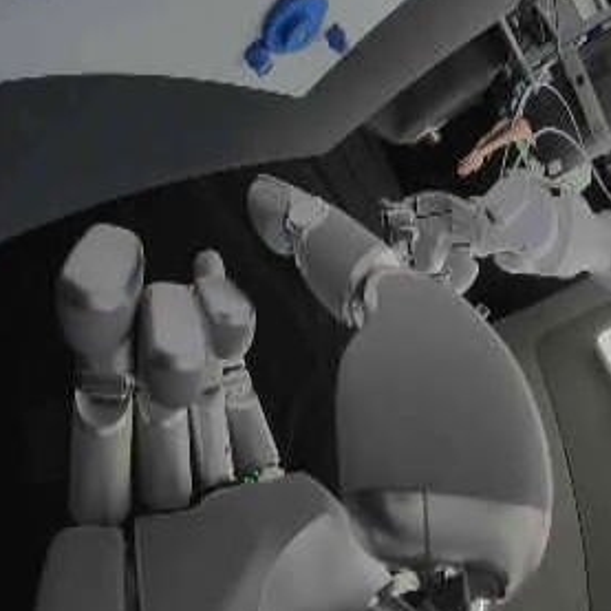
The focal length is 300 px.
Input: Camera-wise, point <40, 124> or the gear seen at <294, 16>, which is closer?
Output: Point <40, 124>
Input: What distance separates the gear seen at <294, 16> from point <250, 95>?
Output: Around 4.7 in
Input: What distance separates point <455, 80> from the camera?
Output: Around 48.1 in
